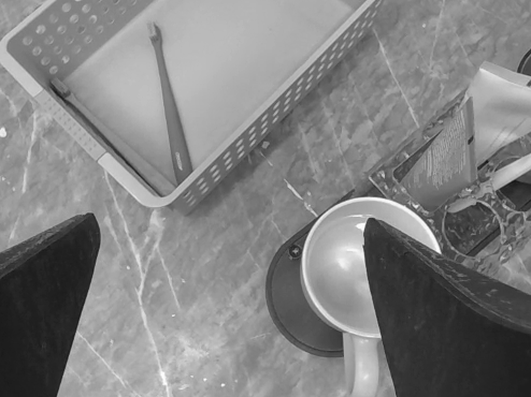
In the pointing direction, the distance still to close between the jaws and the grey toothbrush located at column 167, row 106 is 0.247 m.
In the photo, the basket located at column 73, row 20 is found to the left of the gripper.
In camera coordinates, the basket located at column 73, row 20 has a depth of 0.424 m.
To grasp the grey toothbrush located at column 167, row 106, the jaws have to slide left.
